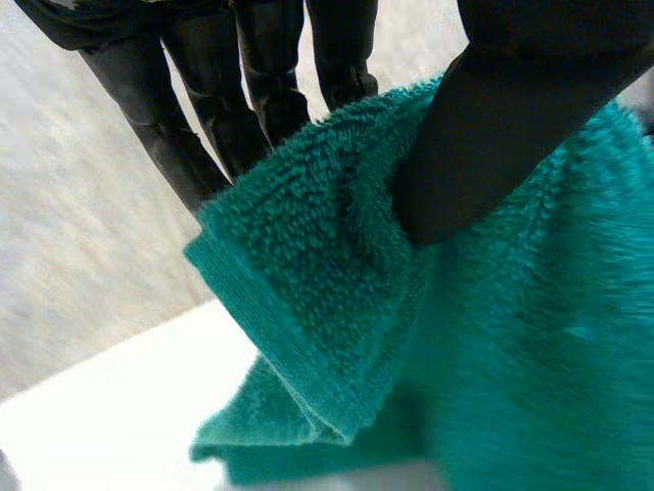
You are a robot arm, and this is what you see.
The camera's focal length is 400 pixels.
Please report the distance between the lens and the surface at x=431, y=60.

799 millimeters

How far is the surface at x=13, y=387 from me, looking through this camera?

503 millimeters

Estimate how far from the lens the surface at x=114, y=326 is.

556 millimeters

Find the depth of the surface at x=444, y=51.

809 millimeters

